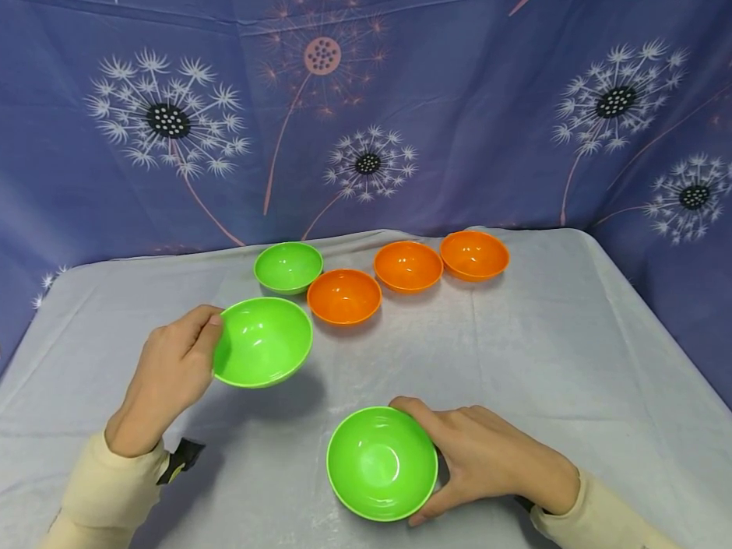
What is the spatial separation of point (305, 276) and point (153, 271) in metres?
0.280

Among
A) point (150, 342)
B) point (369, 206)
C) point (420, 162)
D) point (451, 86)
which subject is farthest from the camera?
point (369, 206)

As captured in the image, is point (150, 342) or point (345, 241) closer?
point (150, 342)

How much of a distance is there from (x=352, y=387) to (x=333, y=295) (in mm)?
158

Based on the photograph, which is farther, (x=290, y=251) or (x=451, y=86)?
(x=290, y=251)

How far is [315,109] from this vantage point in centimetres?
46.3

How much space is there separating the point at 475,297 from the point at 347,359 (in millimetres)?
248

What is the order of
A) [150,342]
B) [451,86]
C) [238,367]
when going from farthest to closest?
[451,86]
[238,367]
[150,342]

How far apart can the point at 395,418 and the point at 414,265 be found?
301 mm

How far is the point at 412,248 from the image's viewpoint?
624 millimetres

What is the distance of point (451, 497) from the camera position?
0.341 meters

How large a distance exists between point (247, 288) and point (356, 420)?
330 mm

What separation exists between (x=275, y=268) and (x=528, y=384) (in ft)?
1.418

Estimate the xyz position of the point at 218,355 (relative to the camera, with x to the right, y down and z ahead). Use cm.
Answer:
(-16.3, 9.9, 39.4)

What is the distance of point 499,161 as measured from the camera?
609mm

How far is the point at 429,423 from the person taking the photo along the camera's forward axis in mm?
361

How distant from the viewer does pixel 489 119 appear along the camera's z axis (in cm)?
54.0

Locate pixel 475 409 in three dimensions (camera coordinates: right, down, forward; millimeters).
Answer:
(119, 163, 396)

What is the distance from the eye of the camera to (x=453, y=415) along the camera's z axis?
1.229ft

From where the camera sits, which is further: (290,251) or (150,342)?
(290,251)

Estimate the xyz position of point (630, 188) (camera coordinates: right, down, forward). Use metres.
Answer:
(0.488, -0.176, 0.686)

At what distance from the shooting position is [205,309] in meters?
0.370

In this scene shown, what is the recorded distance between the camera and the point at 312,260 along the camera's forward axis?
62.3 centimetres
